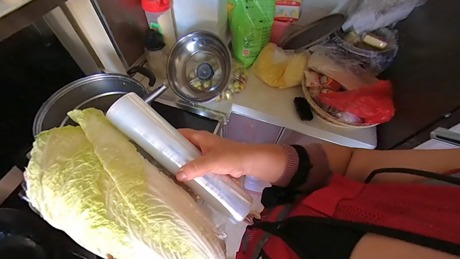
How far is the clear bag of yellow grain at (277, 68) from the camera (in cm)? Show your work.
Edge pixels: (253, 63), (303, 75)
Actual span ≈ 22.5 cm
Span in pixels = √((303 - 253)² + (75 - 63)²) = 51 px
Focal length ≈ 200 px
Distance from the camera = focal length × actual span / span in pixels = 200 × 22.5 / 51 = 88.2 cm
